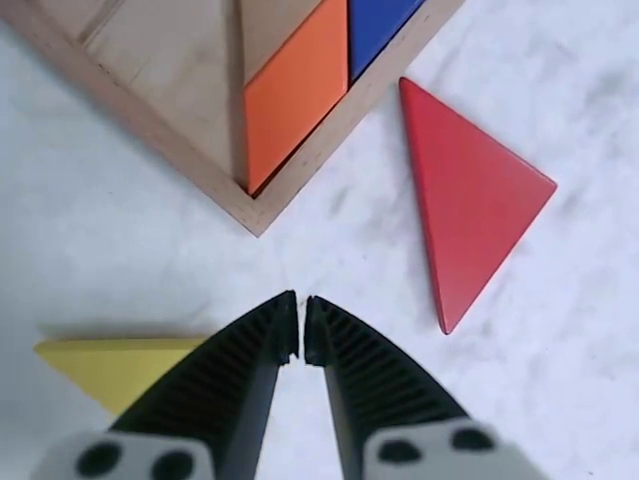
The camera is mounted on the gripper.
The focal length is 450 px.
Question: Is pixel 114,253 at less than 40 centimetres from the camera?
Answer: Yep.

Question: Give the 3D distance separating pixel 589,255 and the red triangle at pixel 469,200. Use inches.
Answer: 2.3

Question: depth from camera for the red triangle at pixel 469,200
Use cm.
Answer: 16.5

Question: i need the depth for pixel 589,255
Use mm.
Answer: 181

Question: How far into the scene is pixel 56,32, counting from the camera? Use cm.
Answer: 15.1

